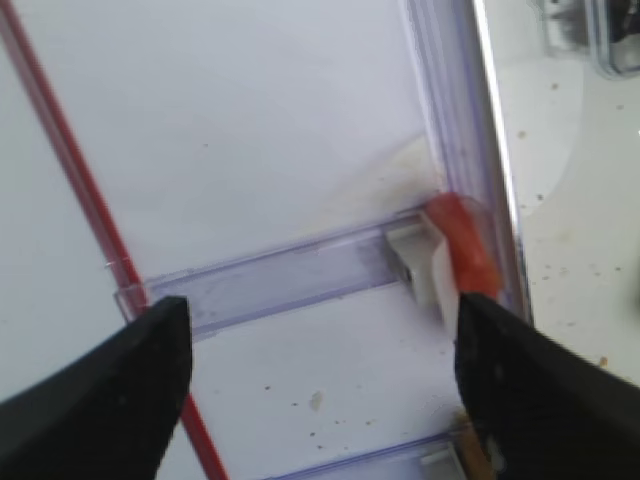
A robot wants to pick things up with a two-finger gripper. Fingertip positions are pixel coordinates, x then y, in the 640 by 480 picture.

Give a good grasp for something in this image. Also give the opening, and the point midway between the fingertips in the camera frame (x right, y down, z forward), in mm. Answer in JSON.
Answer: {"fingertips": [[372, 268], [493, 219]], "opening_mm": 57, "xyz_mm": [49, 12, 217]}

